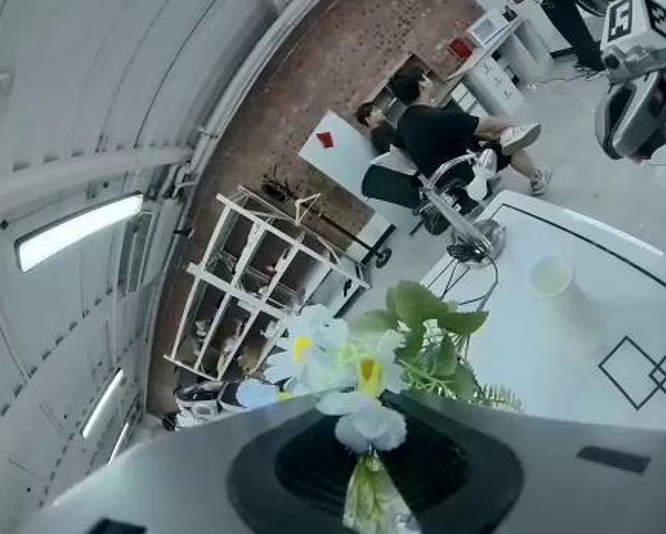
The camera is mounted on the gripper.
Operator: Distance from camera to the point at <310, 227>: does it exceed 1 m?
A) Yes
B) No
Robot: A
Operator: Estimate how far from the lens the point at <330, 253> is.
A) 3.08 m
B) 6.17 m
Robot: A
Operator: Camera distance of the point at <200, 121>?
A) 2.50 m
B) 1.27 m
Robot: A
Operator: Guess how far the point at <278, 92> is from the lens.
A) 2.34 m
B) 1.43 m
Robot: A
Operator: Give the depth of the point at <326, 77> relative to the camera.
A) 4.91 m
B) 2.25 m
C) 3.33 m
Robot: B
Operator: Would the point at <247, 82> be more than 4.5 m from the camera in this shot?
A) Yes
B) No
Robot: B
Operator: How far is the point at <442, 60> from where the picture was taken?
A) 1.05 m
B) 2.06 m
Robot: B
